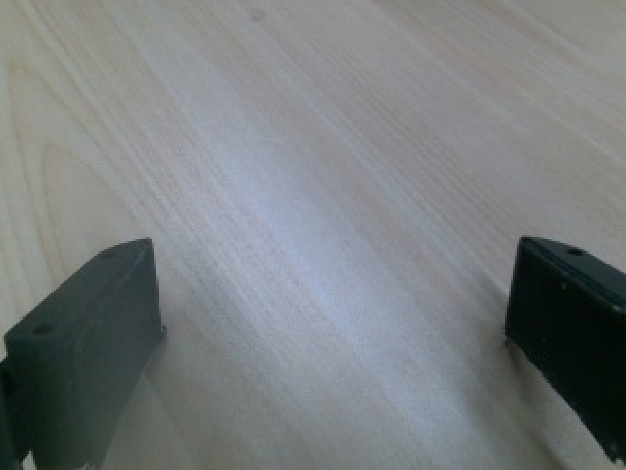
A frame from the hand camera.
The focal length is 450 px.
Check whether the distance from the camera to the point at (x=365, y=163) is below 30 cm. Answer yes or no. yes
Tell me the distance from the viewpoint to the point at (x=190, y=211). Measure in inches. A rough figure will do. It's roughly 5 in from the lens.
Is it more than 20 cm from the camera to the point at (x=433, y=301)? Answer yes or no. no
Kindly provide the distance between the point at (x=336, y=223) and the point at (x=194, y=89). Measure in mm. approx 65 mm
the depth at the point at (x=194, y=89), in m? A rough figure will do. I'd estimate 0.14 m.
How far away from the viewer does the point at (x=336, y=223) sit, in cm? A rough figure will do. It's about 12 cm away.
